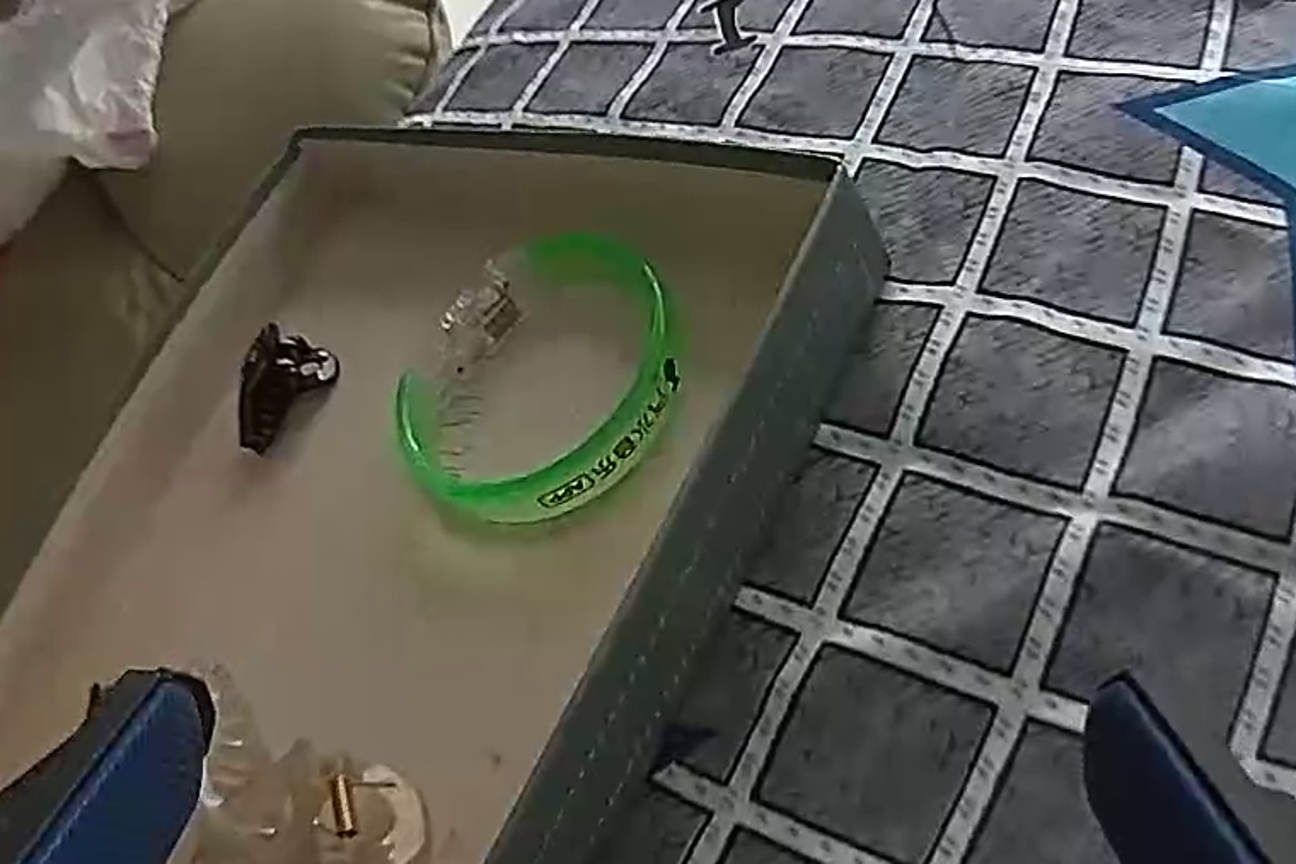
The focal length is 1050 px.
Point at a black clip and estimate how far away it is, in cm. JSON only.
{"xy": [283, 368], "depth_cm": 30.0}
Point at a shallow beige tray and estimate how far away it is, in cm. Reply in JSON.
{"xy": [387, 631], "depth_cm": 24.5}
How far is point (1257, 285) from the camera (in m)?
0.192
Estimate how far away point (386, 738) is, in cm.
22.9
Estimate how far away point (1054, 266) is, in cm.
21.7
